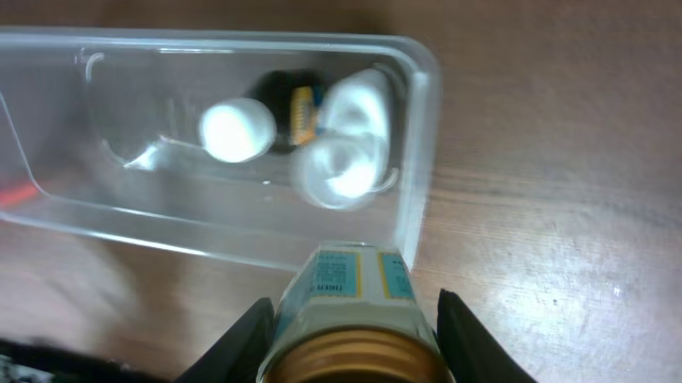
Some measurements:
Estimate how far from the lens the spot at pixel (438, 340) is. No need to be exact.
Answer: The depth is 8 cm.
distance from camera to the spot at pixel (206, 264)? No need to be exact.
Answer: 37 cm.
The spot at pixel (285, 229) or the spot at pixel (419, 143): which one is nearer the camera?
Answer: Pretty sure it's the spot at pixel (419, 143).
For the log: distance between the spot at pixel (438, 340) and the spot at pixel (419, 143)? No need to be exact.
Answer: roughly 20 cm
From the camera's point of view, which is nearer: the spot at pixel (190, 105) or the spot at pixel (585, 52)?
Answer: Looks like the spot at pixel (585, 52).
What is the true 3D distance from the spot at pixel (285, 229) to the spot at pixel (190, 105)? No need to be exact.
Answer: About 14 cm apart.
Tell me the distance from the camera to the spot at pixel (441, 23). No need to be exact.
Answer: About 23 cm from the camera.
